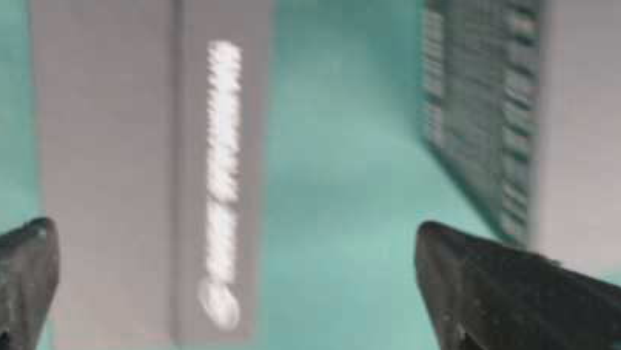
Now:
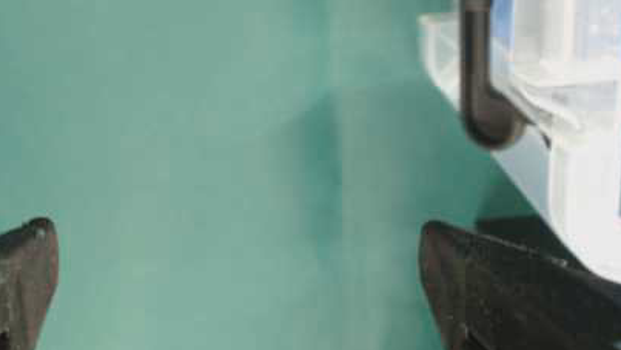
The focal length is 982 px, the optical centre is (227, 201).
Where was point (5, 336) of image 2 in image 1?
on the gripper
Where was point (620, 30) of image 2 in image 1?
out of view
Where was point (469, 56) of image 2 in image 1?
out of view
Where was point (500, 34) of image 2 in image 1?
out of view
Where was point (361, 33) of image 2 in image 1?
out of view
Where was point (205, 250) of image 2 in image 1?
out of view
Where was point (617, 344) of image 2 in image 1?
on the gripper
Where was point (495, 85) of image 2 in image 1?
out of view
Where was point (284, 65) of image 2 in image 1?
out of view
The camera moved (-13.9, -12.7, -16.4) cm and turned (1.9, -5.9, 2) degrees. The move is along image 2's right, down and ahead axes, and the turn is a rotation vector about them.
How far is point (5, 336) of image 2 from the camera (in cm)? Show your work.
Match in image 1: it moves with the camera, so can't triangulate
Estimated depth ≈ 14.3 cm
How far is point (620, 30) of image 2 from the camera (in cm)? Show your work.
Match in image 1: out of view, so can't triangulate
Estimated depth ≈ 23.7 cm
